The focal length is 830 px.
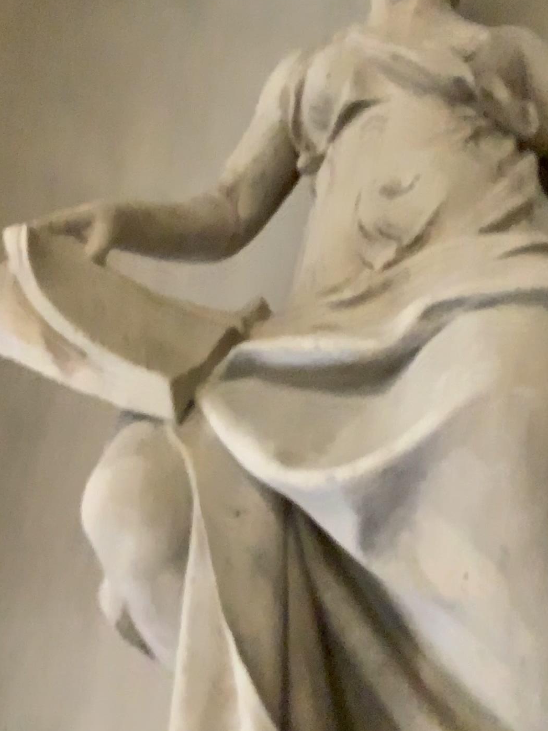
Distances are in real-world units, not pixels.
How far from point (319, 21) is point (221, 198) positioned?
4.48 feet

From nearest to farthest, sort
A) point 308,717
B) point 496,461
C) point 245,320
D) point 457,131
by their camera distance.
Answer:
point 496,461 < point 308,717 < point 245,320 < point 457,131

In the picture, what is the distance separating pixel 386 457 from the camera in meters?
1.05

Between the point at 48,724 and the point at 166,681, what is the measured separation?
1.06 meters

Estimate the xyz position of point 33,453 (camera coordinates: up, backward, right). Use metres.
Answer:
(-0.27, -2.56, -0.74)

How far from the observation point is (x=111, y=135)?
9.87 ft

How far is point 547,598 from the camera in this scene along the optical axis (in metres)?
1.03

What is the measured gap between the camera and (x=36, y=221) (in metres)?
1.66

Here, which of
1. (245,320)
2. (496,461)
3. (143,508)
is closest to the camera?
(496,461)

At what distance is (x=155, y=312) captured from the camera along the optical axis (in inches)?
63.2

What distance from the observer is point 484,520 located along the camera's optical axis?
1034 millimetres

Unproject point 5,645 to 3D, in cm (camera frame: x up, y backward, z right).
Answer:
(-79, -237, -75)

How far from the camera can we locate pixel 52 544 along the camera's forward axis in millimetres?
2498

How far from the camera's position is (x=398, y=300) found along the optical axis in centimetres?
145

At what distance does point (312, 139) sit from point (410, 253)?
2.11 feet

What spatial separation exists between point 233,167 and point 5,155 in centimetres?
101

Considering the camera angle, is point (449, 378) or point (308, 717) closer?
point (449, 378)

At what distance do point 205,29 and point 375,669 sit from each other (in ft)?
8.89

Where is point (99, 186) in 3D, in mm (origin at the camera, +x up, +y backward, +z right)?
(636, -2929, -619)

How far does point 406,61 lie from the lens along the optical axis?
2032 millimetres

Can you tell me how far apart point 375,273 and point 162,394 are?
1.94 feet

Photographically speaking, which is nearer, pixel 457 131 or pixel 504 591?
pixel 504 591

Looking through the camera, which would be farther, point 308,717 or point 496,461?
point 308,717
